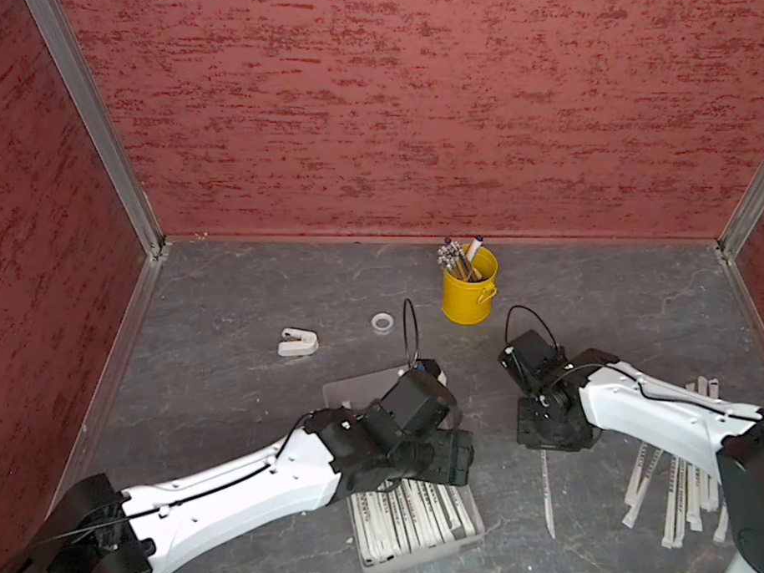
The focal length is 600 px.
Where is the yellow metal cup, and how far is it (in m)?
(465, 301), 1.060 m
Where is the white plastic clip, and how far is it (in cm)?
(294, 342), 105.4 cm
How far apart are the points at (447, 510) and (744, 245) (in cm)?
83.7
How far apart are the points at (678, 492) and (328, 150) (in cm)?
80.8
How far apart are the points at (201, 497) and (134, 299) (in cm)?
83.5
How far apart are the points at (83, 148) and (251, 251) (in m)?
0.344
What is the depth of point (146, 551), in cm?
43.0
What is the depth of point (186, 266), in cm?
119.8
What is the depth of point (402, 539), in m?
0.853
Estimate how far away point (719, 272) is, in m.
1.198
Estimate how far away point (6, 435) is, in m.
0.831
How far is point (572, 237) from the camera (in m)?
1.270
